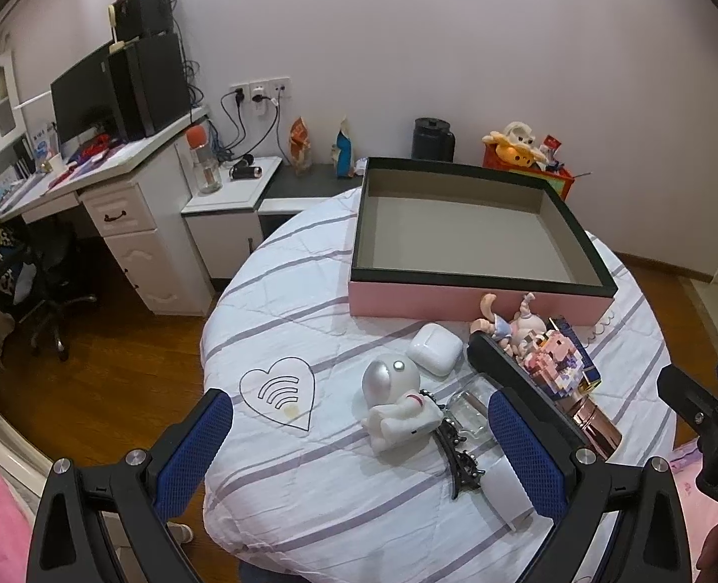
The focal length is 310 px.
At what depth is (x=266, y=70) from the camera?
0.914 m

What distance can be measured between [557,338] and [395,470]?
0.163 meters

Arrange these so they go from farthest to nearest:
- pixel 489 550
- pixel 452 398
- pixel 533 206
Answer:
pixel 533 206 > pixel 452 398 > pixel 489 550

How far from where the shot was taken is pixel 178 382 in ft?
3.240

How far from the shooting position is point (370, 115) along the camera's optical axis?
3.453ft

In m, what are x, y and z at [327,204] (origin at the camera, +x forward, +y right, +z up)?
(0.424, -0.044, 0.123)

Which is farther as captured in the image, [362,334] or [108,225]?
[108,225]

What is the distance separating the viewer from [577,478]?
0.180ft

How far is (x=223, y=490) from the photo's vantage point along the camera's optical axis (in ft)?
0.617

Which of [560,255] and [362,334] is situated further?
[560,255]

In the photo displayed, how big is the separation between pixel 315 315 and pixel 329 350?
0.135ft

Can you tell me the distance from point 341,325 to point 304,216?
191mm

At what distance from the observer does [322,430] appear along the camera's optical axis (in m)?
0.217

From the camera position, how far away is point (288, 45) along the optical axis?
842 mm

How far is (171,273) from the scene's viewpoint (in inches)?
38.77

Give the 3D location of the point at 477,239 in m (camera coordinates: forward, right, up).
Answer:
(0.370, 0.151, 0.067)

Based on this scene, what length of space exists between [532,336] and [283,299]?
23.7 centimetres

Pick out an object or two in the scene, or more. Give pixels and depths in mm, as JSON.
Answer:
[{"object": "pink box", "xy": [470, 301], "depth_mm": 266}]
